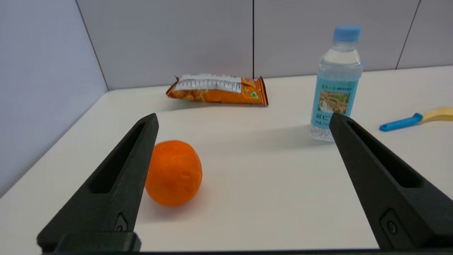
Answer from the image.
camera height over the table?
9.2 inches
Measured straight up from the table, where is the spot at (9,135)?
2.3 inches
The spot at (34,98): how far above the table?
3.4 inches
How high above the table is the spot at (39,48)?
6.1 inches
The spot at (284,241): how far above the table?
0.0 inches
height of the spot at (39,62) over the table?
5.2 inches
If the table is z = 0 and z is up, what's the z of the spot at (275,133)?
0.0 inches
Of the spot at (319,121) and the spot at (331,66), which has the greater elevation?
the spot at (331,66)
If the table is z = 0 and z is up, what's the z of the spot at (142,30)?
5.7 inches
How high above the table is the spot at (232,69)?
1.1 inches
